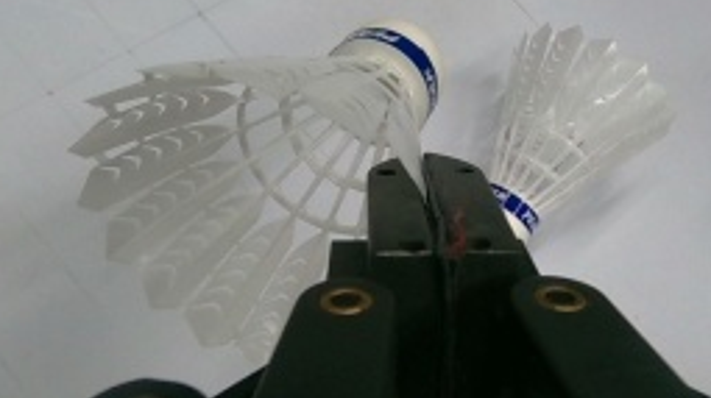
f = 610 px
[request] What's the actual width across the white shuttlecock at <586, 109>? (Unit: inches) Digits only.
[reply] 2.1
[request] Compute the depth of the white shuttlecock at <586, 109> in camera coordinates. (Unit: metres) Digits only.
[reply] 0.201
